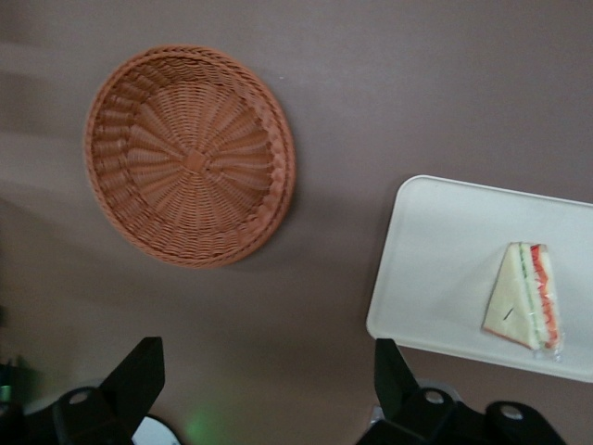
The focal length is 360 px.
Query: Where in the image do you see the sandwich, and how far from the camera (in mm)?
Result: (527, 297), 465 millimetres
Query: Tell me which way, left or right, the TCP should go for the round reddish-brown wicker basket at (189, 155).
Result: Left
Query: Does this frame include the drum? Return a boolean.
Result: False
